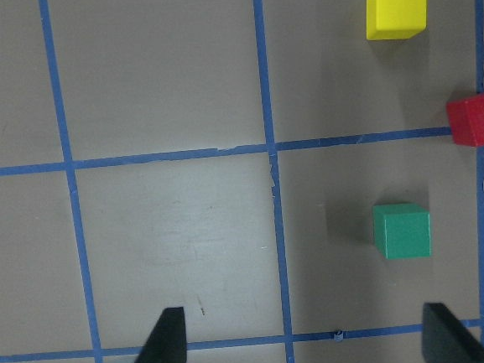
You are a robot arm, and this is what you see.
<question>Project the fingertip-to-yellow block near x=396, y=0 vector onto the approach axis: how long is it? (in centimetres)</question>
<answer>24.7 cm.</answer>
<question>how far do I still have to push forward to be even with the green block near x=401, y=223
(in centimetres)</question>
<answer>25.1 cm.</answer>
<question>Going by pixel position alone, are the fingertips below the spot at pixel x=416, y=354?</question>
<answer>No.</answer>
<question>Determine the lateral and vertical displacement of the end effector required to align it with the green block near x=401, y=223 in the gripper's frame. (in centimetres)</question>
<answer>12.4 cm to the right, then 2.3 cm down.</answer>
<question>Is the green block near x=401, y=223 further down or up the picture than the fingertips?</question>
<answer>Up.</answer>
